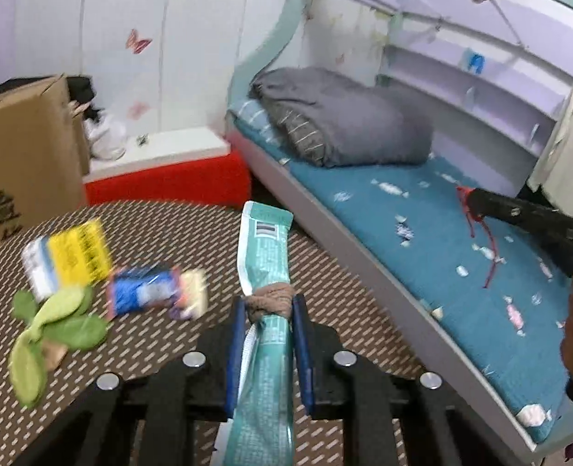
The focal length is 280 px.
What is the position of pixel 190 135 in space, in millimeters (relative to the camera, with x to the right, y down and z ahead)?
(-470, -483, 1292)

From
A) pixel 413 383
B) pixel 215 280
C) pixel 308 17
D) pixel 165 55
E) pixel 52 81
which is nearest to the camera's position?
pixel 413 383

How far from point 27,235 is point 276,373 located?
384 millimetres

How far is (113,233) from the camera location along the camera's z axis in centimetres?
30.1

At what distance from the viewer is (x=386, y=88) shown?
1362 mm

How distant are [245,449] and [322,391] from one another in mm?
36

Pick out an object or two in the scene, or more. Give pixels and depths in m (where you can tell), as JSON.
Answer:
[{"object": "blue wrapper", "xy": [153, 292], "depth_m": 0.232}, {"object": "round woven bench", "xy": [153, 225], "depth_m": 0.326}, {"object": "red ottoman", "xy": [172, 183], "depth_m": 1.151}, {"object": "brown band", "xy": [271, 301]}, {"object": "yellow-and-white packet", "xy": [73, 259], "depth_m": 0.225}, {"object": "long teal sachet", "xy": [266, 248], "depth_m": 0.152}]

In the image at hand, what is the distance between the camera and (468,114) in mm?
1366

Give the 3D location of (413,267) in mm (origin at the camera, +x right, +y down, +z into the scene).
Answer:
(374, 101, 773)

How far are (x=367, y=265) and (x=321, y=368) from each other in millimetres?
797

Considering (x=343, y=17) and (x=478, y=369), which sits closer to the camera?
(x=478, y=369)

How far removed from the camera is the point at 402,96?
131.1cm

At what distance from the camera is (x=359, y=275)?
87.8 centimetres

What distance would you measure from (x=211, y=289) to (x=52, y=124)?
0.625 m

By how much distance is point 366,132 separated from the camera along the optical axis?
1133 millimetres

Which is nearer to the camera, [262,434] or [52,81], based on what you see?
[262,434]

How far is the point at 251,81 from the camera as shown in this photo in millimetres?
1360

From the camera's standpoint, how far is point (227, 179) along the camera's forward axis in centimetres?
130.5
